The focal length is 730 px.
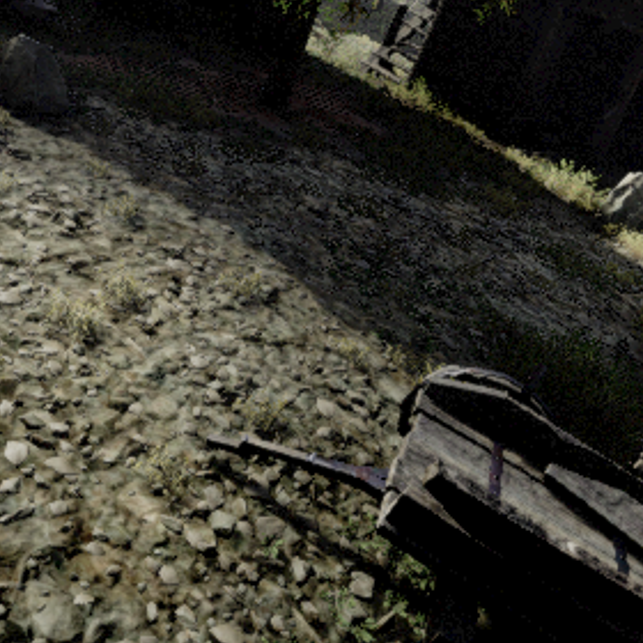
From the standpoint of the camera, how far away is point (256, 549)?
4.94m

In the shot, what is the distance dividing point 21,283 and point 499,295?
6545 millimetres

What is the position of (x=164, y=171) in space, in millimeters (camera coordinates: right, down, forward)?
(-2099, -2013, 9435)

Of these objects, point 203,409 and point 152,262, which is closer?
point 203,409

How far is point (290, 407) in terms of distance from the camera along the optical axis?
20.7 feet

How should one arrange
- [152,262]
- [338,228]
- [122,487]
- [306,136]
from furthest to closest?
1. [306,136]
2. [338,228]
3. [152,262]
4. [122,487]

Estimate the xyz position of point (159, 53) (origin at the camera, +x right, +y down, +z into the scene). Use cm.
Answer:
(-342, -564, 1459)

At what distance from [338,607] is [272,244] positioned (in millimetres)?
4888

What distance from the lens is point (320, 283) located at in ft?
27.8

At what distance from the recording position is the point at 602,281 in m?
12.6

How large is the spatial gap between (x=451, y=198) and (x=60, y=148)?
7006 millimetres

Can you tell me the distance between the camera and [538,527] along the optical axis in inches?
155

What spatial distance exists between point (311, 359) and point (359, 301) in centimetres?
151

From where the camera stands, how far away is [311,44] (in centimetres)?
2335

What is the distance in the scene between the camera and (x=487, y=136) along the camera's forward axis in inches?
740

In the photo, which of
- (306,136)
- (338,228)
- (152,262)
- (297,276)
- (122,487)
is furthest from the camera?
(306,136)

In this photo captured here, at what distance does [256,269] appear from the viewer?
26.6 ft

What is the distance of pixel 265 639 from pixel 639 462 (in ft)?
9.54

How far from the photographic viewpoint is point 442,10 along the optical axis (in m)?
18.5

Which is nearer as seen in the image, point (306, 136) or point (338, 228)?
point (338, 228)

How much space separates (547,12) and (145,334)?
15.0m

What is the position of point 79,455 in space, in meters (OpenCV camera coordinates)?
(-1.60, 0.85, 4.92)

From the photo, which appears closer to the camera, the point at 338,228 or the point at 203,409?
the point at 203,409
